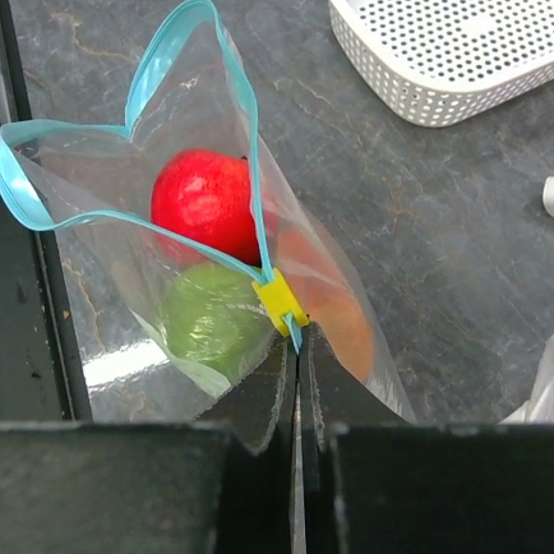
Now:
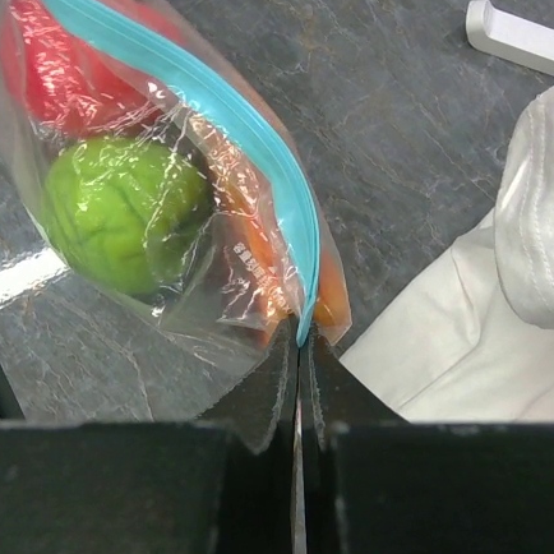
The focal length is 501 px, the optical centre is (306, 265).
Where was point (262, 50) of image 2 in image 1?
[354, 213]
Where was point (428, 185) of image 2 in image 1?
[500, 344]
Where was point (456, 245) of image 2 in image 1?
[525, 405]
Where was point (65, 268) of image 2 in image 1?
[168, 390]
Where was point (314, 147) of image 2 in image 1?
[393, 301]
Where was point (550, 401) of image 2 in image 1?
out of view
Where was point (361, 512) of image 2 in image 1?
on the gripper
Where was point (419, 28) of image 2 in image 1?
[499, 198]
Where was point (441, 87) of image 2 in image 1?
[517, 252]
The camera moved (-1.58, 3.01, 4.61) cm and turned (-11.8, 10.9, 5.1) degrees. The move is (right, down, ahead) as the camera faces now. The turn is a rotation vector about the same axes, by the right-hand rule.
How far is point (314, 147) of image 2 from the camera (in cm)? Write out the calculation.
Match in image 1: (393, 301)
Lens distortion: small
With the camera's turn undone = (393, 301) rotated by (11.8, -10.9, -5.1) degrees = (295, 194)
Parallax in y = 194 - 147 = 47 px
Pixels from centre = 194 - 265 = -71 px
Depth = (focal length * move down - pixels from centre * move ahead) / parallax = (501 * 3.01 - (-71) * 4.61) / 47 = (1508.01 - (-327.31)) / 47 = 1835.32 / 47 = 39.0 cm
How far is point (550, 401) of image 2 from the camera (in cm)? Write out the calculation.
Match in image 1: out of view, so can't triangulate
Estimated depth ~ 35.8 cm
